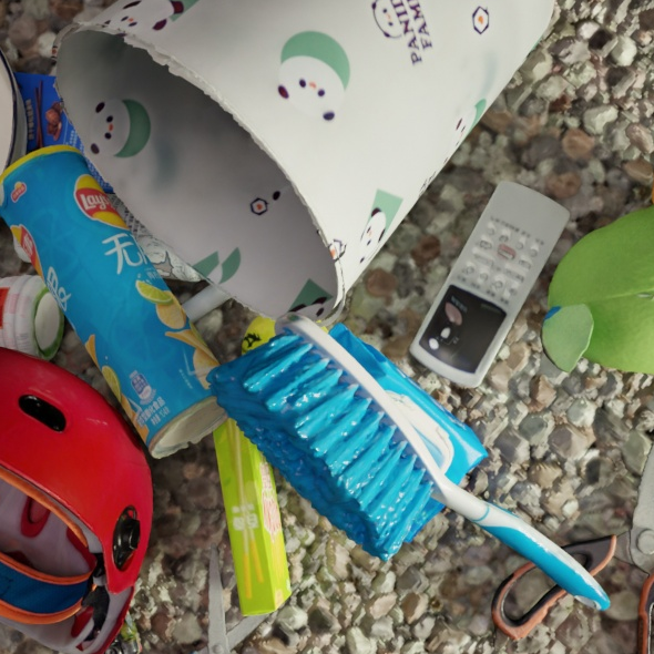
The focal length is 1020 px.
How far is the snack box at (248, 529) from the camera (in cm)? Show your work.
Opposite edges: (231, 420), (263, 614)
Real size ≈ 13.9 cm
Size in pixels = √((263 - 231)² + (614 - 420)²) = 197 px
Distance = focal length · real size / size in pixels = 1020 · 13.9 / 197 = 72.0 cm
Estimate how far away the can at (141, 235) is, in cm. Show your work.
Opposite edges: (16, 253), (202, 277)
Real size ≈ 13.9 cm
Size in pixels = √((202 - 16)² + (277 - 253)²) = 188 px
Distance = focal length · real size / size in pixels = 1020 · 13.9 / 188 = 75.4 cm
